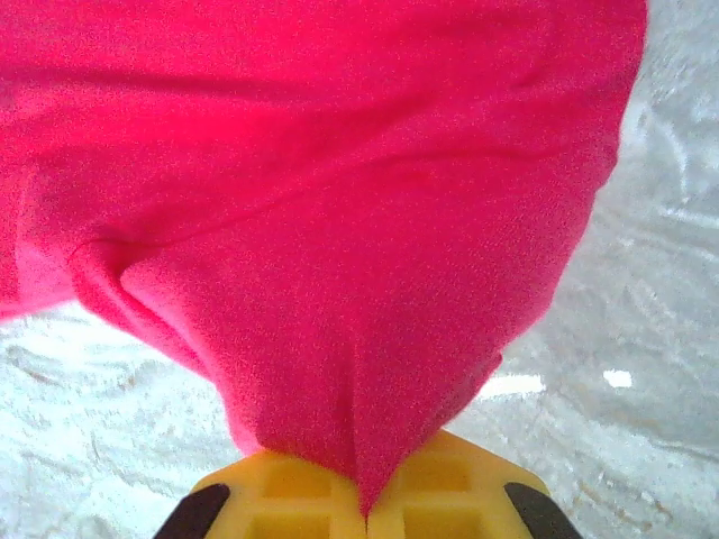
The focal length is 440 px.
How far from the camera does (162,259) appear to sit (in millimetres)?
176

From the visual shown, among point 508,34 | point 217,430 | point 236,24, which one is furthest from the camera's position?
point 217,430

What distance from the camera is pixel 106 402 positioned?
0.246m

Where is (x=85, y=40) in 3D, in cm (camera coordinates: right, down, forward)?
(-12.5, -10.5, 19.8)

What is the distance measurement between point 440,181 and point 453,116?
25 mm

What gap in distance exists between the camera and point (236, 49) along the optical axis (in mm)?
184

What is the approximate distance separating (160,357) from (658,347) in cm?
23.5

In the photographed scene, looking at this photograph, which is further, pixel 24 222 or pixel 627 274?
pixel 24 222

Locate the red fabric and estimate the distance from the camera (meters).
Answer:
(336,202), 0.177 meters

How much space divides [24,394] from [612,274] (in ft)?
1.056

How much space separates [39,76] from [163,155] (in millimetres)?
73

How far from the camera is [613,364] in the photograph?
182 mm

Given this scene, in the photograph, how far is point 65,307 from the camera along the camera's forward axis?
239mm

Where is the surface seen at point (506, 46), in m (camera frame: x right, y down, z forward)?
(0.055, -0.084, 0.164)

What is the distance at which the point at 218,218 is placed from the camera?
18.5 centimetres

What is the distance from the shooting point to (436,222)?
0.165m

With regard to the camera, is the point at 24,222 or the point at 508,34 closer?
the point at 508,34

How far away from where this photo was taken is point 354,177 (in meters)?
0.179
